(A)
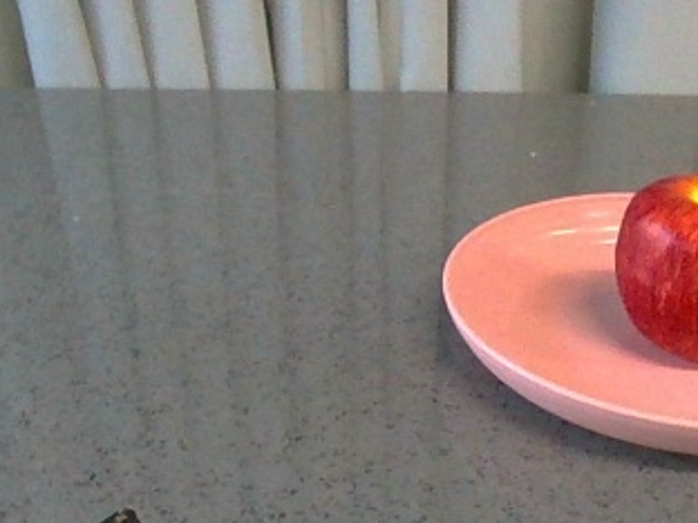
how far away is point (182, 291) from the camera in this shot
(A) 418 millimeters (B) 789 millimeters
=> A
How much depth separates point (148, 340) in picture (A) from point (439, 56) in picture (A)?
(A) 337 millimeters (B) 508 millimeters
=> A
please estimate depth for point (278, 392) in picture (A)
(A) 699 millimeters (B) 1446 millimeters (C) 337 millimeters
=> C
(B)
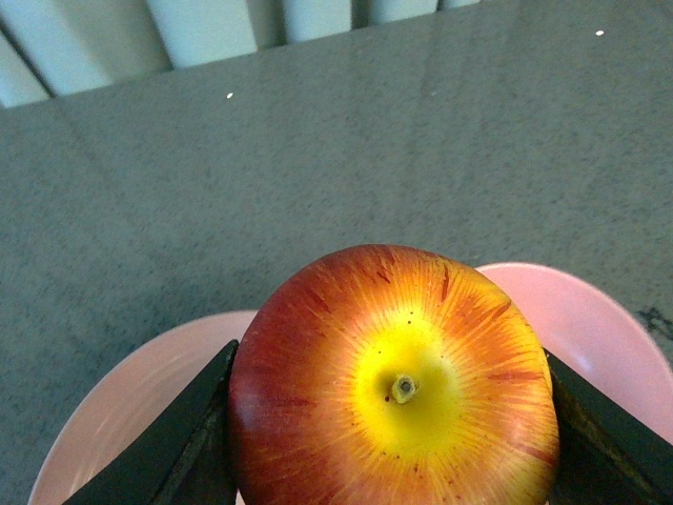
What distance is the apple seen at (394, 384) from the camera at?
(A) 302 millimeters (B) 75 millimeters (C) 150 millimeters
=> B
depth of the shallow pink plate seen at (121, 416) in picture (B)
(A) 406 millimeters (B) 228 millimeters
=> B
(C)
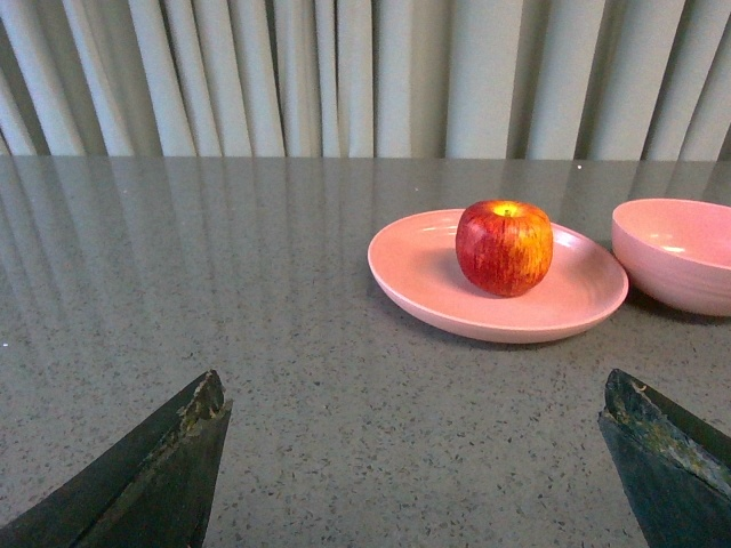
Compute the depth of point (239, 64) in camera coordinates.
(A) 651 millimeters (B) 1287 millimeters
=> A
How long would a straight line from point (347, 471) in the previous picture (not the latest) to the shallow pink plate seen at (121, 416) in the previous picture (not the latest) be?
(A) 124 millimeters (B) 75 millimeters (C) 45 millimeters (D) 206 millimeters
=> D
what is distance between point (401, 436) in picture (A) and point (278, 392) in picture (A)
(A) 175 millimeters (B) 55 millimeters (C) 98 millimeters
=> B
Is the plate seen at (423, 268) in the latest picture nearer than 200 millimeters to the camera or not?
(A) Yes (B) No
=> B
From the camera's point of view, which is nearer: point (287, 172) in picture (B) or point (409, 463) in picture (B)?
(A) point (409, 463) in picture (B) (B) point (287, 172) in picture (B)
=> A
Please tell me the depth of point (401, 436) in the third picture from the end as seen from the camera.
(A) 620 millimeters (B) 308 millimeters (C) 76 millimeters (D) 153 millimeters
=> B
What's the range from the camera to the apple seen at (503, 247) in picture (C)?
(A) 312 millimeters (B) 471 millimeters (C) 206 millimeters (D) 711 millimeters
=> A
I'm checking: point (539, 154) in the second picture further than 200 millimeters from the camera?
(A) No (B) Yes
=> B
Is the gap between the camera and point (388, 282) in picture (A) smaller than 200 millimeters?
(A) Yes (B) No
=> B
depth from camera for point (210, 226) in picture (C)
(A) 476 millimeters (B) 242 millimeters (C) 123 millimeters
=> A
